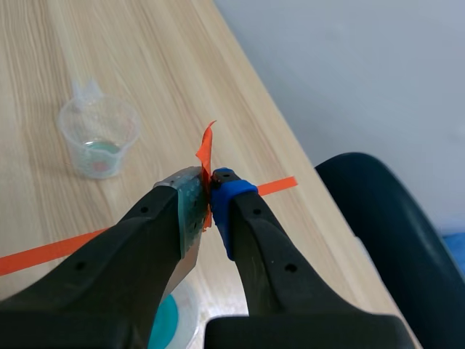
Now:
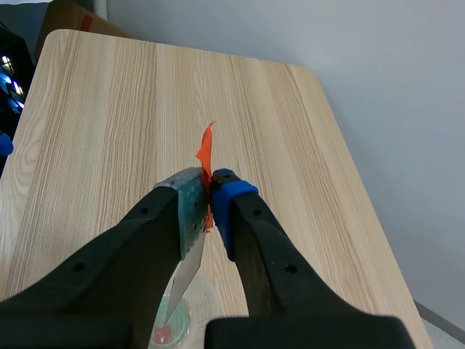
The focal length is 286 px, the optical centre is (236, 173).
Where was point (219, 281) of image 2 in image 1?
[141, 131]
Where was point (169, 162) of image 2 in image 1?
[74, 49]
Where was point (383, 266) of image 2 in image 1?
[271, 116]
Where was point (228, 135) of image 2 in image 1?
[127, 28]
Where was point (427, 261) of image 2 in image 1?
[320, 148]
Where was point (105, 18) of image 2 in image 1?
out of view
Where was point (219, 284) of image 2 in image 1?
[141, 133]
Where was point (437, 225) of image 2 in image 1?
[321, 112]
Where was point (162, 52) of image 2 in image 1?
out of view
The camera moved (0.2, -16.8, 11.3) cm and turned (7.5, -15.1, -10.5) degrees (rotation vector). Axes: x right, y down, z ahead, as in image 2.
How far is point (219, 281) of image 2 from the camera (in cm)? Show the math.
Same point in image 1: (141, 131)
Lens distortion: small
With the camera's turn undone = (141, 131) rotated by (-7.5, 15.1, 10.5) degrees = (225, 161)
Parallax in y = 161 - 281 = -120 px
Pixels from centre = 161 - 173 = -12 px
Depth = (focal length * move down - pixels from centre * move ahead) / parallax = (286 * (-16.8) - (-12) * 11.3) / (-120) = (-4804.8 - (-135.6)) / (-120) = -4669.2 / (-120) = 38.9 cm
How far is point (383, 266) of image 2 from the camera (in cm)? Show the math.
Same point in image 1: (271, 116)
Lens distortion: small
With the camera's turn undone = (271, 116) rotated by (-7.5, 15.1, 10.5) degrees = (358, 166)
Parallax in y = 166 - 266 = -100 px
Pixels from centre = 166 - 173 = -7 px
Depth = (focal length * move down - pixels from centre * move ahead) / parallax = (286 * (-16.8) - (-7) * 11.3) / (-100) = (-4804.8 - (-79.1)) / (-100) = -4725.7 / (-100) = 47.3 cm
